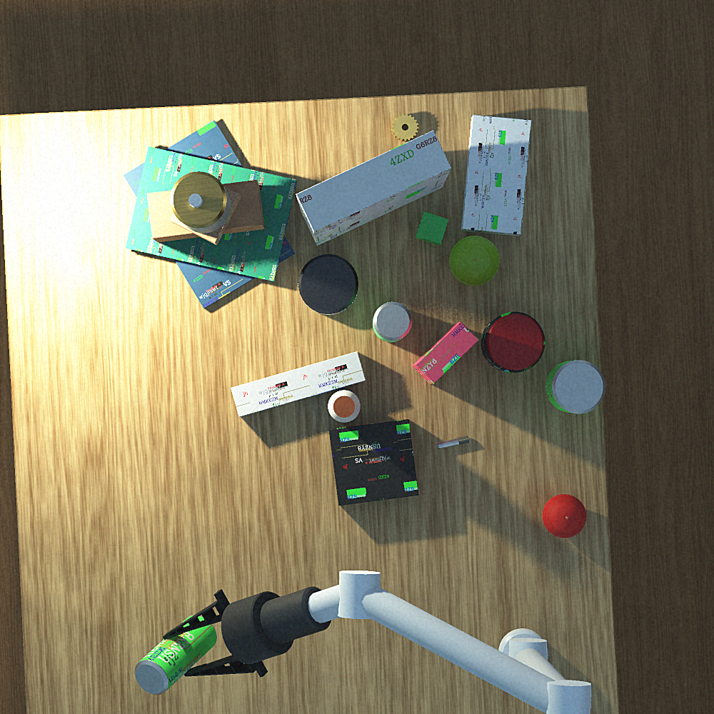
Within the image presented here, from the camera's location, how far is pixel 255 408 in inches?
121.84

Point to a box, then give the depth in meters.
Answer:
(373, 462), 3.097 meters

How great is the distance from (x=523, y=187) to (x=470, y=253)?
12.4cm

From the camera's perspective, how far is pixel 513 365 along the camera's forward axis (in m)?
3.028

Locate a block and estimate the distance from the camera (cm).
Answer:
(432,228), 309.8 cm

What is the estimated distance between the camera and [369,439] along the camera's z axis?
3097 millimetres

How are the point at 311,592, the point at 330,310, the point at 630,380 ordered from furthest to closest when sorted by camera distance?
the point at 630,380
the point at 330,310
the point at 311,592

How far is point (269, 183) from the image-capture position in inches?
122.45

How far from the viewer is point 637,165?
4.067 metres

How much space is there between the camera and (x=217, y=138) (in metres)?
3.124

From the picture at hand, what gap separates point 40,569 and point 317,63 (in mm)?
1318

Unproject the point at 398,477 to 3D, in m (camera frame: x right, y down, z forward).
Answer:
(0.059, 0.170, 3.097)

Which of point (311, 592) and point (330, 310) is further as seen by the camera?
point (330, 310)

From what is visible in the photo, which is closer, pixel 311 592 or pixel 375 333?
pixel 311 592

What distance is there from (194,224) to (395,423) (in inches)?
17.33

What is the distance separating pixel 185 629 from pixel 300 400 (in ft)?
1.265

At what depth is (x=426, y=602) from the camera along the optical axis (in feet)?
10.266

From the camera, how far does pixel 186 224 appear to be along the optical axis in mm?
2873

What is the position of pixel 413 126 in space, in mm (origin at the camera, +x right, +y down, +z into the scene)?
(80, -328, 3121)
